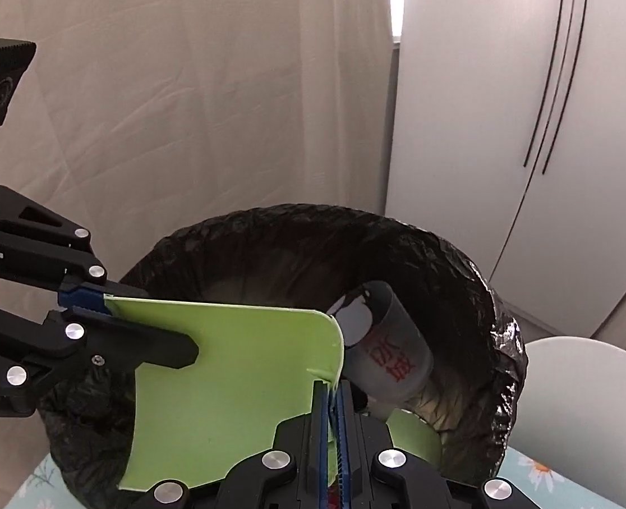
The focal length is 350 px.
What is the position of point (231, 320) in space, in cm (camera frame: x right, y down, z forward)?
(-2.6, 2.0, 10.6)

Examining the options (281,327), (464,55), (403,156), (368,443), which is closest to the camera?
(368,443)

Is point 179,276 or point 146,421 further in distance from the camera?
point 179,276

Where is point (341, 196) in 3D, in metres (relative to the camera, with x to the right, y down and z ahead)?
(0.086, -0.179, 1.042)

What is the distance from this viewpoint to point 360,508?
60mm

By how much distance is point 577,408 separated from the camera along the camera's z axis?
0.27 m

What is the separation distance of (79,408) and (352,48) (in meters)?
0.92

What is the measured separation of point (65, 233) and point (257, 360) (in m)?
0.10

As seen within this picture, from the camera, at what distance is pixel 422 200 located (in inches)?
49.20

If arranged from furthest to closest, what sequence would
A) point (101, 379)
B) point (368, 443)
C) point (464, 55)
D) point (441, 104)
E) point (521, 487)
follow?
point (441, 104), point (464, 55), point (521, 487), point (101, 379), point (368, 443)

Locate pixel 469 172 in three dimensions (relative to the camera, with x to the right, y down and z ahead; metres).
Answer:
(0.516, -0.290, 1.051)

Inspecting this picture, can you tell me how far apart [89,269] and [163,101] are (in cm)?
45.9

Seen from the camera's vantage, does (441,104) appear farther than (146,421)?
Yes

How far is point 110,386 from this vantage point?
14.8 cm

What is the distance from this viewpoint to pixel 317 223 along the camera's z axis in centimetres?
24.8

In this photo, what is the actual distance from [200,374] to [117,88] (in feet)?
1.56

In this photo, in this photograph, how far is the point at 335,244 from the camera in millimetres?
252

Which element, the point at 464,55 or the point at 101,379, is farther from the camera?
the point at 464,55

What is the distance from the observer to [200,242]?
0.771 feet

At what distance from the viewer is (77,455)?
0.11 m

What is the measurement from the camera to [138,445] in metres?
0.13

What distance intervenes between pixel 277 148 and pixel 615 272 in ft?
3.64

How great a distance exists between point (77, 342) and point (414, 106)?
45.84 inches
